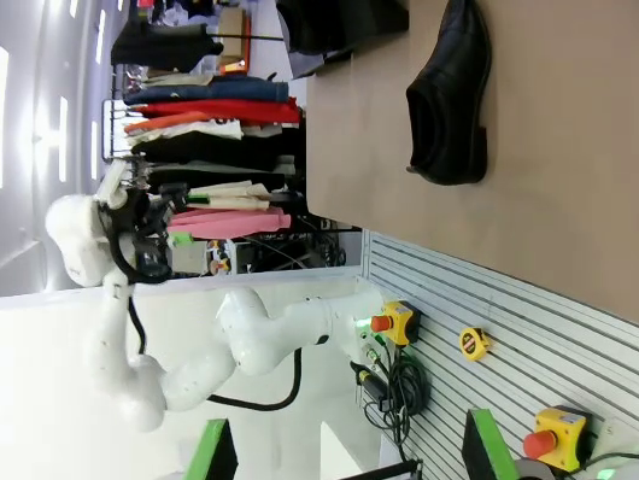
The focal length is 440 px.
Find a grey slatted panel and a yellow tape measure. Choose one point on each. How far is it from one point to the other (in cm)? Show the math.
Grey slatted panel: at (629, 386), depth ≈ 49.7 cm
Yellow tape measure: at (474, 343), depth ≈ 78.6 cm
Offset across the image ≈ 15.0 cm
Depth offset = 78.6 − 49.7 = 28.9 cm
Total distance = √(offset across the image² + depth offset²) = √(15.0² + 28.9²) = 32.6 cm
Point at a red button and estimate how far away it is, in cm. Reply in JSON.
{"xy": [560, 434], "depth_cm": 55.2}
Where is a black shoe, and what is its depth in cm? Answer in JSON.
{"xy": [449, 97], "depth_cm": 47.8}
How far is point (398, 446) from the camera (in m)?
1.07
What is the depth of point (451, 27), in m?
0.48
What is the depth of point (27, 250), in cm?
384.1
